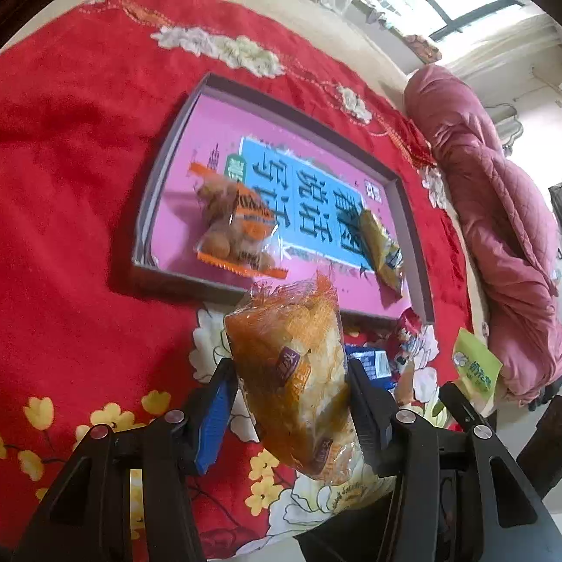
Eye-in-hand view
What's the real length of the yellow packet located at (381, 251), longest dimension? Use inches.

Around 3.9 inches.

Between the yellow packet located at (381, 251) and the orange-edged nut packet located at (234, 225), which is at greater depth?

The yellow packet.

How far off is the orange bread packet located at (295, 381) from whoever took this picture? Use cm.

Around 9.3 centimetres.

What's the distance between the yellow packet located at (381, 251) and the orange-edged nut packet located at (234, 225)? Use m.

Around 0.180 metres.

